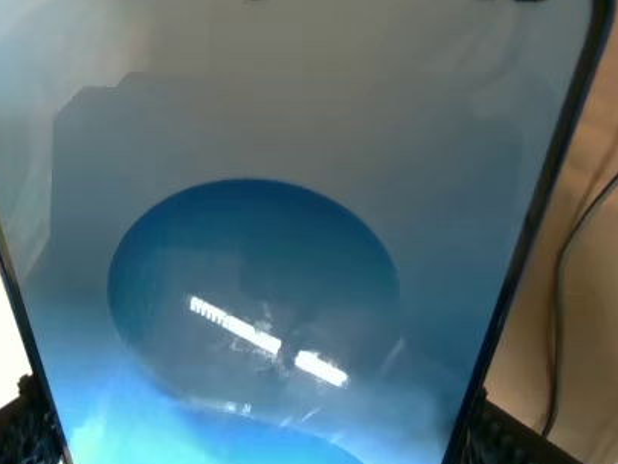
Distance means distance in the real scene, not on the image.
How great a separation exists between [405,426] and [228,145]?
2.30 inches

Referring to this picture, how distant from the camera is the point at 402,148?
0.231ft

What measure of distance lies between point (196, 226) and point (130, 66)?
24 mm

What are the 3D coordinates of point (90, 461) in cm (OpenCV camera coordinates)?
(-4.0, 4.2, 8.5)

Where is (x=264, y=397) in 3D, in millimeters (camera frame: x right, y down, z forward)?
(-8, 29, 84)

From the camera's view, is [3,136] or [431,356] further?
[431,356]

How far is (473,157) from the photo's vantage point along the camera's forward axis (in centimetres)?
7.2

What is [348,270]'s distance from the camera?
0.258 ft

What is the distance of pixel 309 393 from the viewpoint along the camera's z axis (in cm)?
8.5

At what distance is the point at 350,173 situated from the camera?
72 millimetres

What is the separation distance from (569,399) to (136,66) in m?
0.43

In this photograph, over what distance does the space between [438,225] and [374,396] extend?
0.107ft

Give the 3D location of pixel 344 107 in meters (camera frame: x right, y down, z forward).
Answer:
(0.004, -0.016, 0.067)

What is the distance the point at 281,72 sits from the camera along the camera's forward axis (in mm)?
65

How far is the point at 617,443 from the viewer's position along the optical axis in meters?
0.44

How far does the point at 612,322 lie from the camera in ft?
1.27

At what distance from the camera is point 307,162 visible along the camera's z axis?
0.07 m

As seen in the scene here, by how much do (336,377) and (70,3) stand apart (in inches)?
2.69

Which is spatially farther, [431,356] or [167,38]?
[431,356]

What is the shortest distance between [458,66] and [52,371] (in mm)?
78

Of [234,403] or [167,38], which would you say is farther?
[234,403]
